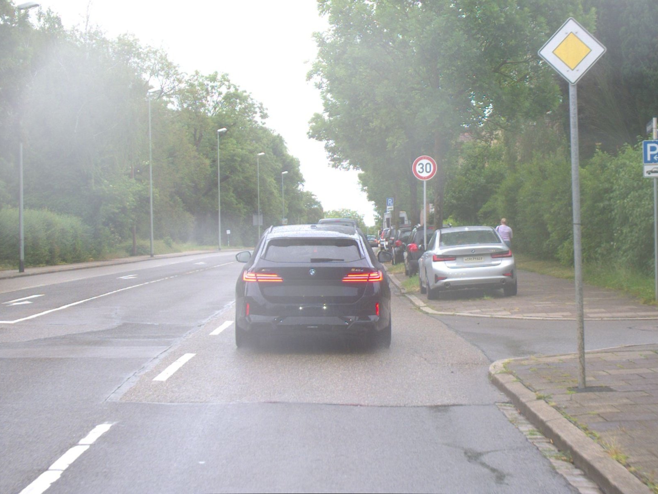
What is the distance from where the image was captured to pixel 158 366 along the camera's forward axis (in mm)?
14222

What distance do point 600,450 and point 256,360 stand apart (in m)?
7.15

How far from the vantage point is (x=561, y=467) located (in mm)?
8773

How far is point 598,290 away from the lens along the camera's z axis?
2717 centimetres

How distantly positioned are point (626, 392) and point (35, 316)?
39.9 ft

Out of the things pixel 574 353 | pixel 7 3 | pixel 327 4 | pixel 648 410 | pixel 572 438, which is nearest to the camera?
pixel 572 438

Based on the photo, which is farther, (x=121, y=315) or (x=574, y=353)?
(x=121, y=315)

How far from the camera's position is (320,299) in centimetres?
1594

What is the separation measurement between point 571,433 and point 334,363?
6392 millimetres

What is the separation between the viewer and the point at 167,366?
1429cm

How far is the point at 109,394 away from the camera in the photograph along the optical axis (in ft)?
39.5

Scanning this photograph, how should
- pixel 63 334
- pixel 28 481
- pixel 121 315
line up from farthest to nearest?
pixel 121 315, pixel 63 334, pixel 28 481

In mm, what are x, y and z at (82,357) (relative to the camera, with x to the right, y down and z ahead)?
(-2627, 1167, 14997)

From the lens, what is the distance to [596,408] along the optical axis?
10.8 m

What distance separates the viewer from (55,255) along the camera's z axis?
6255cm

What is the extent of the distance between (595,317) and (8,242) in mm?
38146

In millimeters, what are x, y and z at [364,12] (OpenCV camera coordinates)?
(845, -5554, 33663)

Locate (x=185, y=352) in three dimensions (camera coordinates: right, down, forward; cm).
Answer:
(-163, 118, 1591)

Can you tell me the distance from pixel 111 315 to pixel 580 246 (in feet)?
64.3

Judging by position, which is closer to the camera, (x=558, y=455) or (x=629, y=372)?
(x=558, y=455)

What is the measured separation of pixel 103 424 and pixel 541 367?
190 inches

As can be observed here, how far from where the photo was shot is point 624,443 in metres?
8.76
